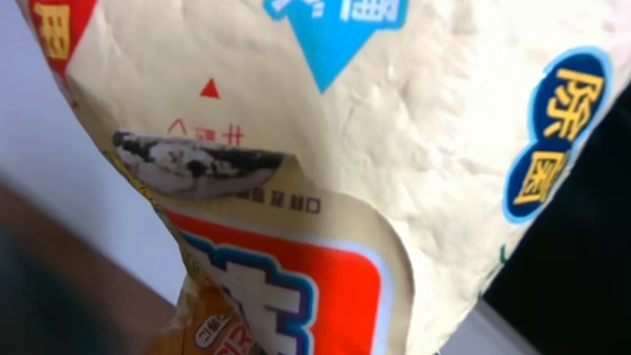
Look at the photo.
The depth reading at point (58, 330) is 0.30 m.
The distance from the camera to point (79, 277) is 0.31 m.
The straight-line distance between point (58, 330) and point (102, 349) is 0.03 m.
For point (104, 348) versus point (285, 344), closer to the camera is point (285, 344).
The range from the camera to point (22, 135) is 0.33 m.
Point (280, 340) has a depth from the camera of 0.06 m.
